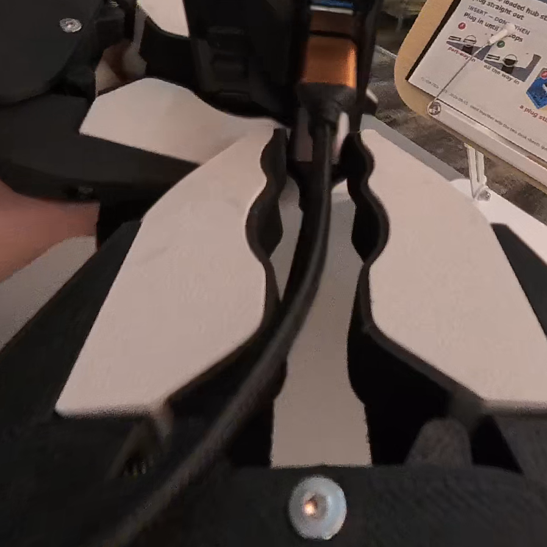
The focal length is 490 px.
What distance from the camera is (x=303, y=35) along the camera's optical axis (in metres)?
0.116

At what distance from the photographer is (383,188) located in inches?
3.95

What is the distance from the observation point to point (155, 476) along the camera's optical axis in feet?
0.200

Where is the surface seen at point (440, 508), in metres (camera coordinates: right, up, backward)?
(0.017, -0.023, -0.055)

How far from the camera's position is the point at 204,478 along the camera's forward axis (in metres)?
0.061

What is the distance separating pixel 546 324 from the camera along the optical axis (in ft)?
0.241

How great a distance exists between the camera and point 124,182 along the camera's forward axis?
0.415 ft

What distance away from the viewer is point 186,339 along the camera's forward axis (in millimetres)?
78

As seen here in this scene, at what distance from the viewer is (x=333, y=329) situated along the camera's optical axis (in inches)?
15.76

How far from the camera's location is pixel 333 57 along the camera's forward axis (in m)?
0.112
